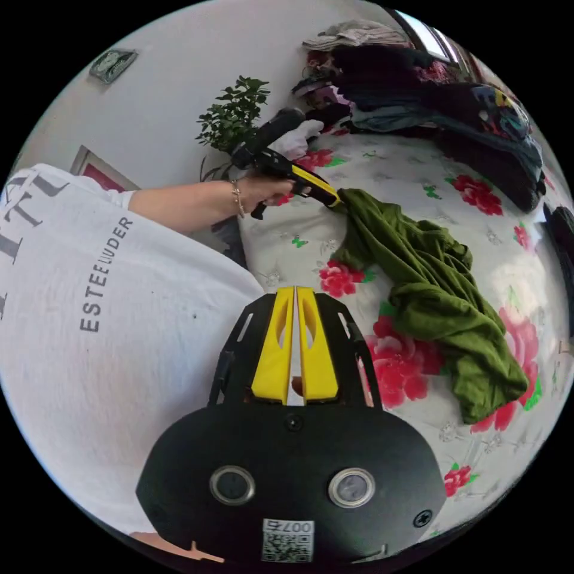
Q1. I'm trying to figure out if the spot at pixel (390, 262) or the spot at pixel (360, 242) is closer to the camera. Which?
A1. spot at pixel (390, 262)

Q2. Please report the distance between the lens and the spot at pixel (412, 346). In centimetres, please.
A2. 23.0

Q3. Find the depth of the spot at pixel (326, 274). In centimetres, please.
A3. 35.7

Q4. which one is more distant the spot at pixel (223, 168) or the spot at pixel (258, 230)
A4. spot at pixel (223, 168)

